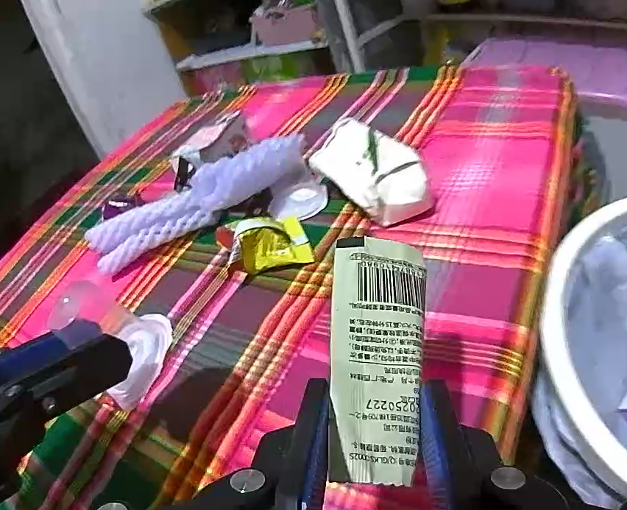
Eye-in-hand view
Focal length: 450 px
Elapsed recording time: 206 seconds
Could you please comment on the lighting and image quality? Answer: The scene is brightly lit over the table, while the image looks a little soft and grainy.
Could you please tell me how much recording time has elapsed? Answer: 206 seconds
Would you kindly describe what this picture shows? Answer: A black gripper holds a pale printed packet above a table with a bright plaid cloth, where wrappers, clear plastic cups and a lavender bumpy item are scattered.
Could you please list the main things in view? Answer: Packet, gripper, wrappers, clear plastic cups, lavender bumpy item, plaid cloth, white-rimmed bin
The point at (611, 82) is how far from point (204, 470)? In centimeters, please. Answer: 95.4 cm.
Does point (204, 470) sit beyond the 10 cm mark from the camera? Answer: Yes.
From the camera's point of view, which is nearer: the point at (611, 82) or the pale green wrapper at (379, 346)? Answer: The pale green wrapper.
